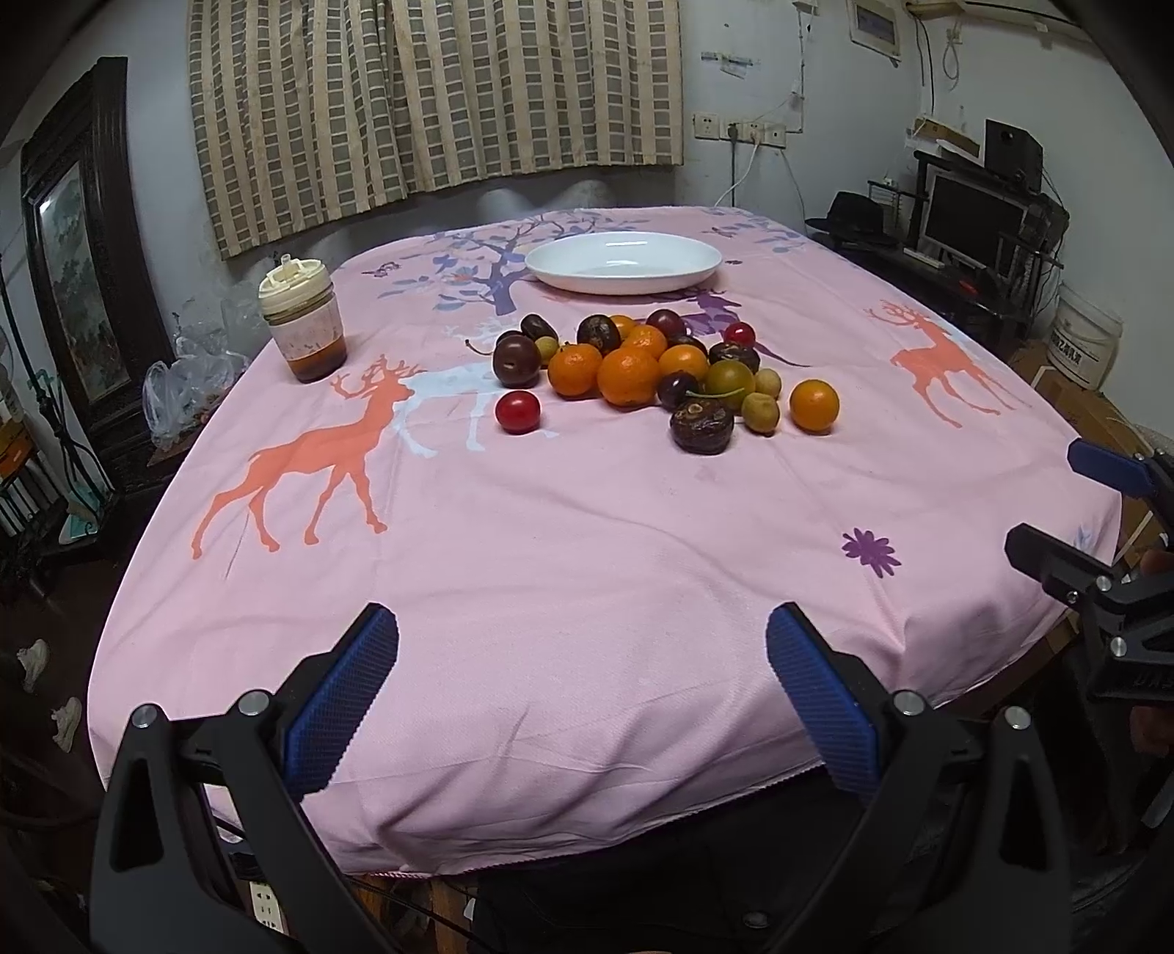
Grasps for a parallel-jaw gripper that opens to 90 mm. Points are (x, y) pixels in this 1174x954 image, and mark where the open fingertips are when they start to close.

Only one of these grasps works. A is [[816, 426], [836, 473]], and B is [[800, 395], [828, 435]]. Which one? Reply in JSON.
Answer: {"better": "B", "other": "finger_hits_object"}

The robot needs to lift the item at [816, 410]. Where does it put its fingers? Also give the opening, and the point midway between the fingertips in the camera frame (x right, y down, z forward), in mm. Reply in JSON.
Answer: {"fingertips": [[781, 401], [844, 422]], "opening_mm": 50, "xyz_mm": [168, -52, 294]}

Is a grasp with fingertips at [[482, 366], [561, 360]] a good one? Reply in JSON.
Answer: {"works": true}

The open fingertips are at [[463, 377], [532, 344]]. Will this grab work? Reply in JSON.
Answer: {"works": false, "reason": "slips"}

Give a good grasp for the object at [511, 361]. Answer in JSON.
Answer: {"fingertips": [[483, 390], [556, 355]]}

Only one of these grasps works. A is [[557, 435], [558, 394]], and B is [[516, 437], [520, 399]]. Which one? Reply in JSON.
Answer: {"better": "B", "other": "misses"}

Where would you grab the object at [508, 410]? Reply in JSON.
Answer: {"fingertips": [[484, 404], [566, 429]]}

